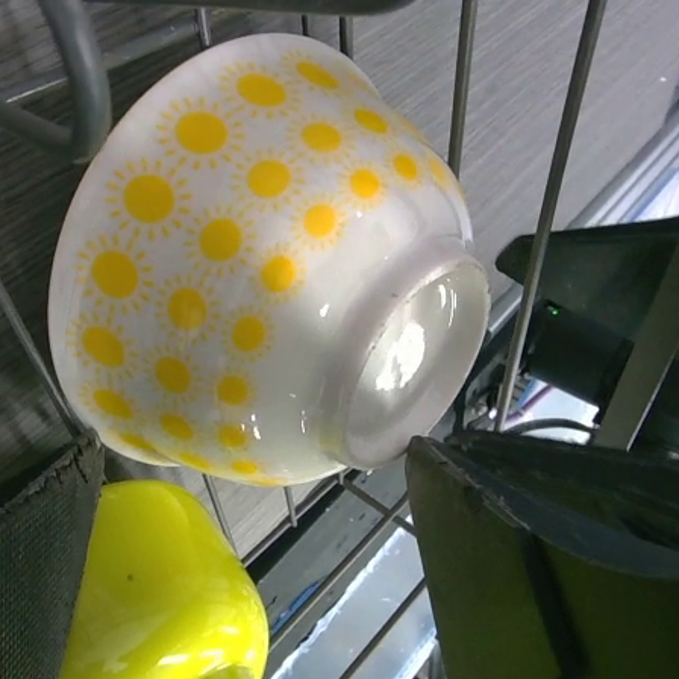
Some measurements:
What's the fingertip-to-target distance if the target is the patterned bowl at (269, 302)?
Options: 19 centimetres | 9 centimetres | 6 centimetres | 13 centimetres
6 centimetres
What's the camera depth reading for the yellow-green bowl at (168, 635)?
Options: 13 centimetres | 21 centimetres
13 centimetres
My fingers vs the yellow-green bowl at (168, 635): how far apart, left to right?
left by 2 centimetres
